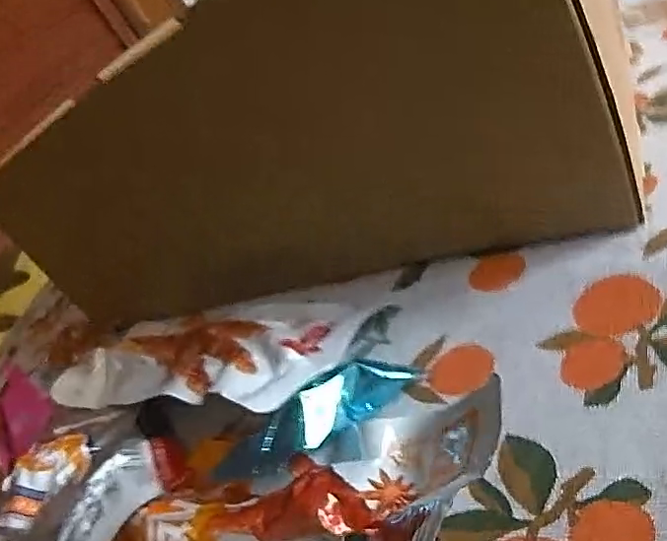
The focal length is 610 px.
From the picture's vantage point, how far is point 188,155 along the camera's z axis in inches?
8.93

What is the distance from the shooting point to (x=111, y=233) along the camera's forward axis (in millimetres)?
278

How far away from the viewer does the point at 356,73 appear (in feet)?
0.596

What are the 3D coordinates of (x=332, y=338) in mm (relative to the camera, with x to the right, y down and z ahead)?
(-1, 24, 216)

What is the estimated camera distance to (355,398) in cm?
17.4

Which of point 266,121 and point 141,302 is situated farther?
point 141,302

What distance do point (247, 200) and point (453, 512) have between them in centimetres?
14.4

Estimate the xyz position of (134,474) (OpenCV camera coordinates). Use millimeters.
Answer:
(-68, 66, 188)

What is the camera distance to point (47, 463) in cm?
20.0

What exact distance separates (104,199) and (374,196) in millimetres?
126

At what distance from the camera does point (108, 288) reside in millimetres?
316

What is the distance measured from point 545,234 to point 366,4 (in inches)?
3.85

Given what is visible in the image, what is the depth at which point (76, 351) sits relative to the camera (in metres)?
0.343

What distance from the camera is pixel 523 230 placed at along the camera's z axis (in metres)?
0.203

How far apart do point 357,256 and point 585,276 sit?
0.301ft

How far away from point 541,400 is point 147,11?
7.104 ft

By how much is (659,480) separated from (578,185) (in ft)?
0.323

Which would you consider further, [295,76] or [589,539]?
[295,76]

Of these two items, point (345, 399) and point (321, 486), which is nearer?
point (321, 486)

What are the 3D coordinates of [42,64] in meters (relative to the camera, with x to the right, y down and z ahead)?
(-0.542, -0.409, 1.009)

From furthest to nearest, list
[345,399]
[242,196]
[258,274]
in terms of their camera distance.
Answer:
1. [258,274]
2. [242,196]
3. [345,399]

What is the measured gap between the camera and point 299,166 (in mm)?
216

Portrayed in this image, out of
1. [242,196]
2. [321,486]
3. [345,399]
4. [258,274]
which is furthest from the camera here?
[258,274]
